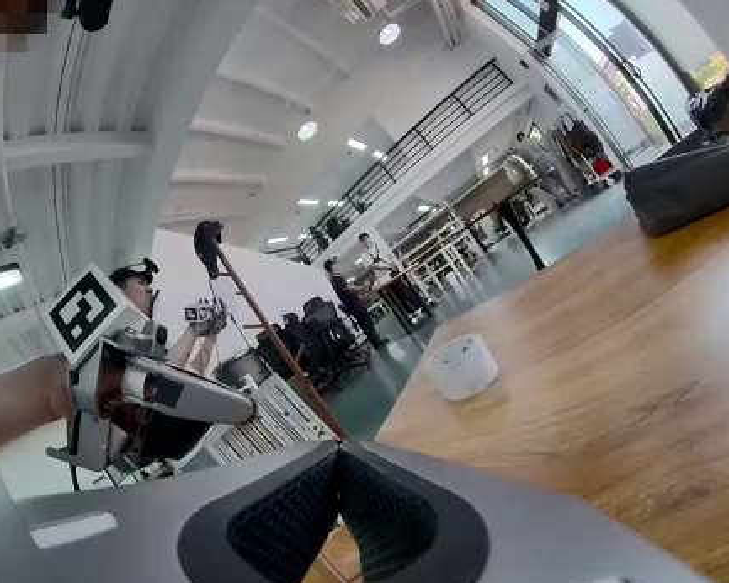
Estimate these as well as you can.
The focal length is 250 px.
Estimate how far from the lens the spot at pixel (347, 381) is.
It's roughly 286.0 cm from the lens.

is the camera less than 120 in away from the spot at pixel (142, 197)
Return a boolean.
true

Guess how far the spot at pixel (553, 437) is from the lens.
It's 19.8 cm away.

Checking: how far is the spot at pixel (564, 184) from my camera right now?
The spot at pixel (564, 184) sits about 402.8 cm away.

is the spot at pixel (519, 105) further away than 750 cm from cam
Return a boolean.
false

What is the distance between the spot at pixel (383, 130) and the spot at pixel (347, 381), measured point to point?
It's about 560.6 cm.

